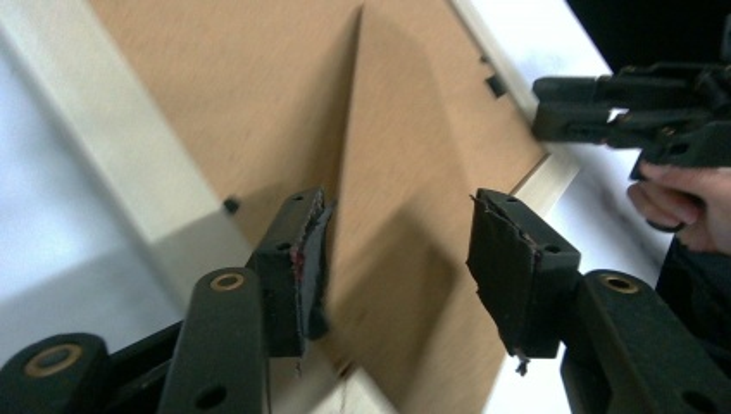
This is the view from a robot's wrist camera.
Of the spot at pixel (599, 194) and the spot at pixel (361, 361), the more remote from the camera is the spot at pixel (599, 194).
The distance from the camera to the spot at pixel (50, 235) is 4.1 in.
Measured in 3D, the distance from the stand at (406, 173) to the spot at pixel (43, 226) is 4.8 in.
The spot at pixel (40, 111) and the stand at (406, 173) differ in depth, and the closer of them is the spot at pixel (40, 111).
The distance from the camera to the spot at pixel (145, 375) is 2.4 in.
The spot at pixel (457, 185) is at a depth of 7.0 in.
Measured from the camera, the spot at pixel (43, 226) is 4.1 in away.
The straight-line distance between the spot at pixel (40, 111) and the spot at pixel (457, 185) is 6.2 in.
